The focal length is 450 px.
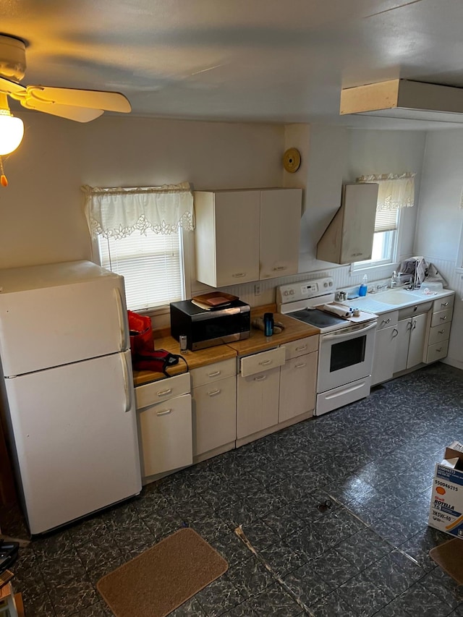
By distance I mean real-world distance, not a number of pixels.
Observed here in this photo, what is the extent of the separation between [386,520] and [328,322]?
5.55 feet

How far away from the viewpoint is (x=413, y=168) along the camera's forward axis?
5.05 metres

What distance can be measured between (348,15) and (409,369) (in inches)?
175

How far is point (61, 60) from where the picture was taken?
1.59 meters

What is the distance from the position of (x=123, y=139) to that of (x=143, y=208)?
1.64ft

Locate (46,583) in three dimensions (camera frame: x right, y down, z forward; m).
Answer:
(-1.02, 1.51, 2.48)

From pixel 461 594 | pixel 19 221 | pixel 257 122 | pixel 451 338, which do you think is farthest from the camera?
pixel 451 338

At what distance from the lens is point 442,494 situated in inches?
110

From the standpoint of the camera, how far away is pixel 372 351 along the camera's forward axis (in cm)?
430

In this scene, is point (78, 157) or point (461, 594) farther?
point (78, 157)

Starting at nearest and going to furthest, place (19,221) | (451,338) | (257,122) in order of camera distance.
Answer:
(19,221) → (257,122) → (451,338)

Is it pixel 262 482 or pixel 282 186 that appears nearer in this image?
pixel 262 482

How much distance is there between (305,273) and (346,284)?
2.06ft

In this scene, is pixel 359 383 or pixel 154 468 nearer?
pixel 154 468

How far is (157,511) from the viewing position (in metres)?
3.02

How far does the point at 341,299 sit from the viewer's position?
4.70 metres

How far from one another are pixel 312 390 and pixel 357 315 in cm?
84

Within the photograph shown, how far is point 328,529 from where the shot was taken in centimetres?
286

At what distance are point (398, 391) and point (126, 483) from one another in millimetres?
2901

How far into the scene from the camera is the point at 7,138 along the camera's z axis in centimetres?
143

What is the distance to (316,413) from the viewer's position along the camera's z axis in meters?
4.09

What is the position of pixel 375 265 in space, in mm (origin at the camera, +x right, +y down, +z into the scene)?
(1628, -484, 5117)

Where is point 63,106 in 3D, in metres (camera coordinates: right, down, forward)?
(-0.58, -0.69, 1.55)
